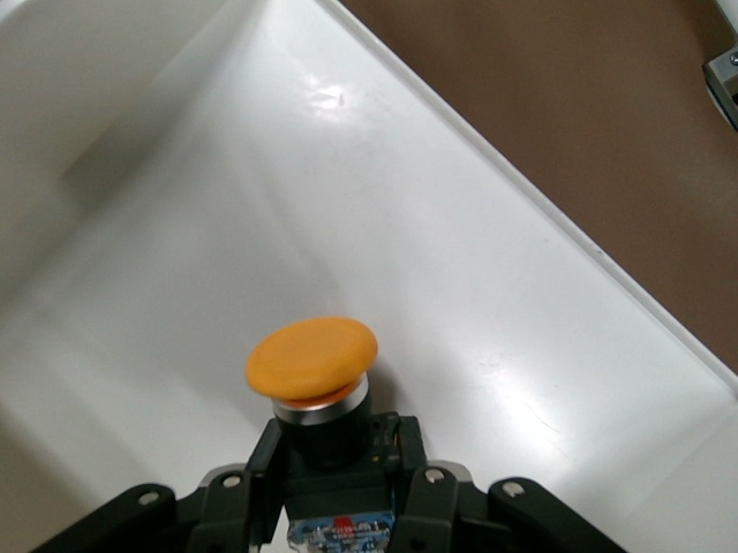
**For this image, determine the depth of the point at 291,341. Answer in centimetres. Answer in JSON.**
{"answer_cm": 14.0}

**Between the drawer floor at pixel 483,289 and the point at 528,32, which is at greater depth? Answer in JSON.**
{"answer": "point at 528,32"}

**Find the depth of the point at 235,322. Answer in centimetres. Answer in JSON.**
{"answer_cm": 17.7}

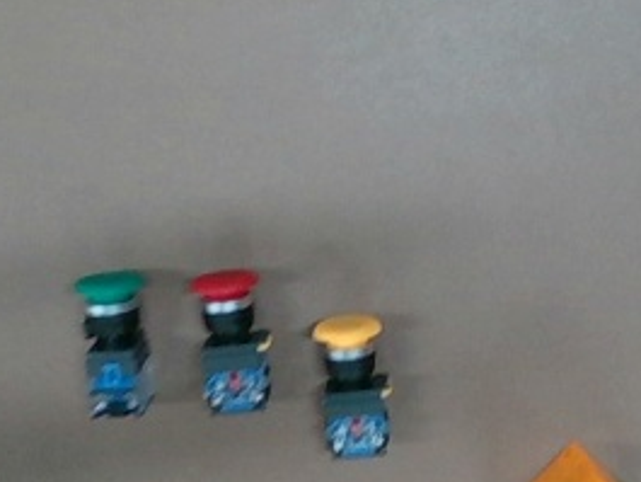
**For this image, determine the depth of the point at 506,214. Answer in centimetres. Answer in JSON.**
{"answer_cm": 54.0}

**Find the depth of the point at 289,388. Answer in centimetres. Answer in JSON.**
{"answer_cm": 55.9}

